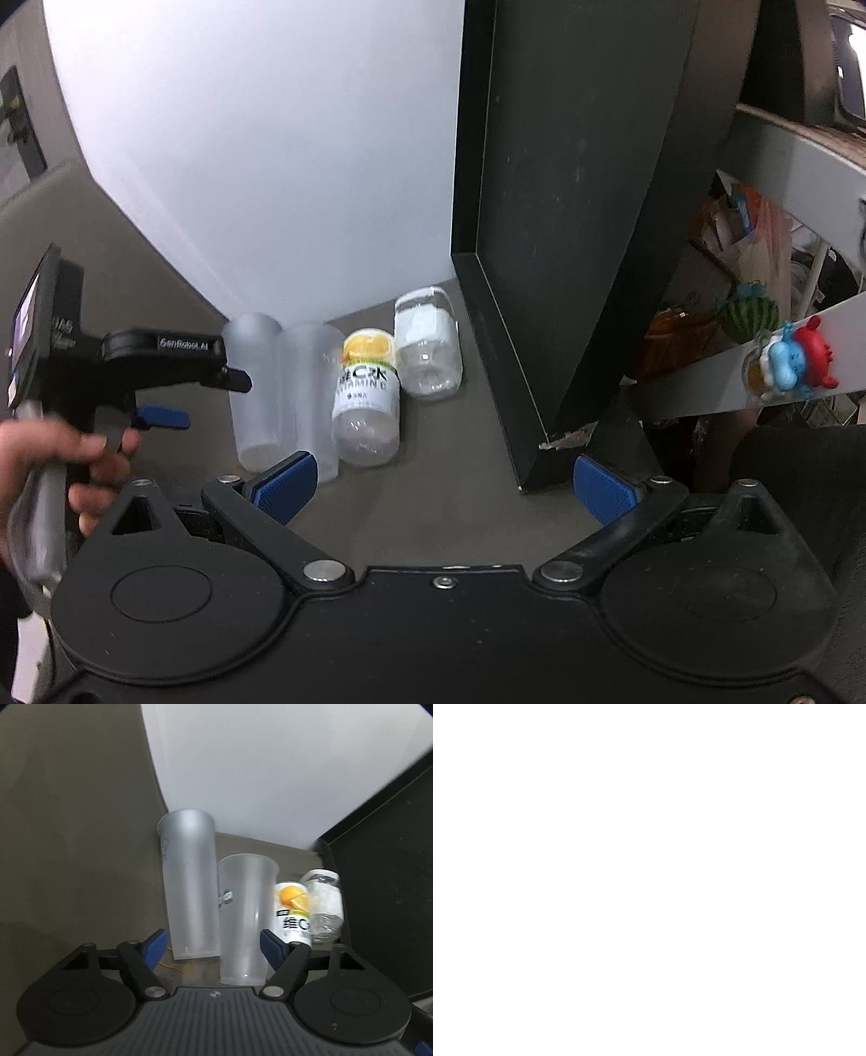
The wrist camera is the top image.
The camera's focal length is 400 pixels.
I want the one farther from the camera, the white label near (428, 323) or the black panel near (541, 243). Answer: The white label.
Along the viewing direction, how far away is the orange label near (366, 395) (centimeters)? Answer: Approximately 34 centimeters.
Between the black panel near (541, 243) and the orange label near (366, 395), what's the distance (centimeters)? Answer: Approximately 19 centimeters.
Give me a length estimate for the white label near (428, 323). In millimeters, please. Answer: Approximately 59 millimeters.
